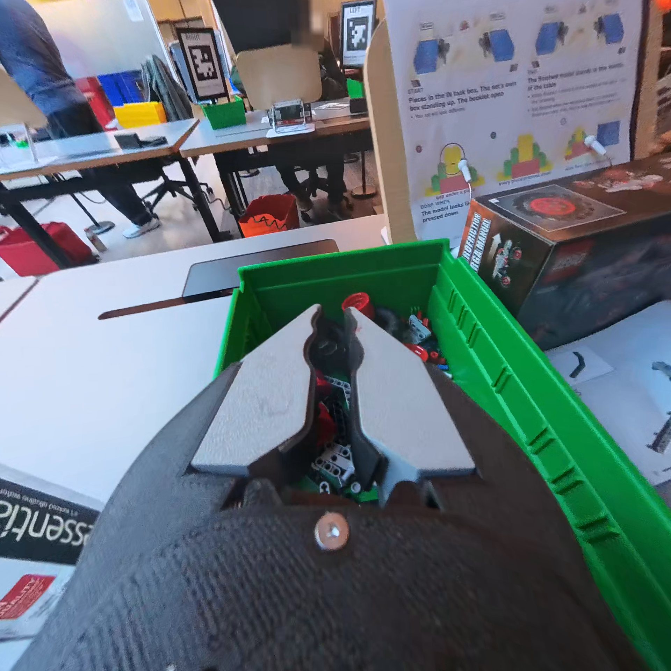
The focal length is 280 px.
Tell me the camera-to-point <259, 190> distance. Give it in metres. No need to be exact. 2.84 m
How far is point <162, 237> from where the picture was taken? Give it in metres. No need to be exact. 2.32 m
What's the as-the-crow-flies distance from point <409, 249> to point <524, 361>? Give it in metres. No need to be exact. 0.15 m
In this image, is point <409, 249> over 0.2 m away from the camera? yes
